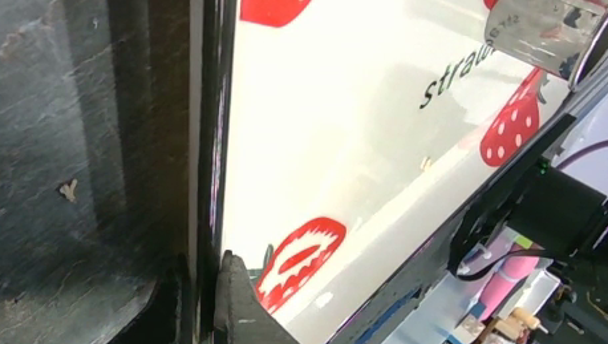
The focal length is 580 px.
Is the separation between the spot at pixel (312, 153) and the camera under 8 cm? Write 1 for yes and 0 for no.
0
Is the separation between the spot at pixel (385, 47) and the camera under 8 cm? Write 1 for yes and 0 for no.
0
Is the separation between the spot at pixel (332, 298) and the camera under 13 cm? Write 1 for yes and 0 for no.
0
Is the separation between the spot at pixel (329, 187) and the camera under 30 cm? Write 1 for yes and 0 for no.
1
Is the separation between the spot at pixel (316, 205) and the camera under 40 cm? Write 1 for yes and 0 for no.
1
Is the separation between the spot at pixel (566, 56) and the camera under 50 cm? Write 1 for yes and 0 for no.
1
